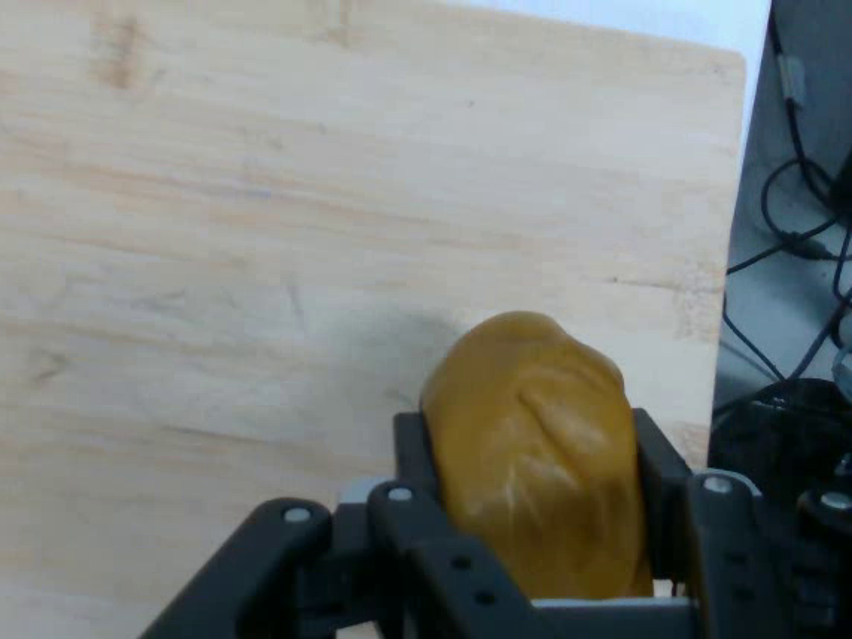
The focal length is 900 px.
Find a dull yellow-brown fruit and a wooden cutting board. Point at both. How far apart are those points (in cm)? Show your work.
Dull yellow-brown fruit: pixel (526, 408), depth ≈ 17.5 cm
Wooden cutting board: pixel (204, 230), depth ≈ 26.7 cm
Difference in the image plane ≈ 9.3 cm
Depth difference = 26.7 − 17.5 = 9.2 cm
Straight-line distance = √(difference in the image plane² + depth difference²) = √(9.3² + 9.2²) = 13.1 cm
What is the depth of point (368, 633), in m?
0.252
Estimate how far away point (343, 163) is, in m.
0.273
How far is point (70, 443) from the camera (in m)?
0.256
